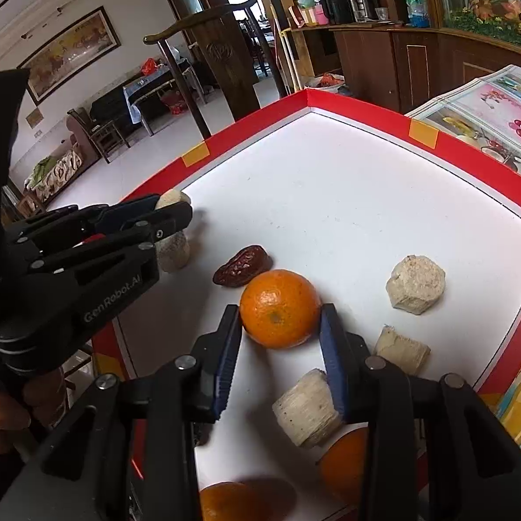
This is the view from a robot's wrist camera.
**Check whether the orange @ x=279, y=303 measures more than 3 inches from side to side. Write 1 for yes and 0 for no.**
0

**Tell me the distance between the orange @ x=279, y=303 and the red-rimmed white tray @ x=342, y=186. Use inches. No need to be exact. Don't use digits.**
Four inches.

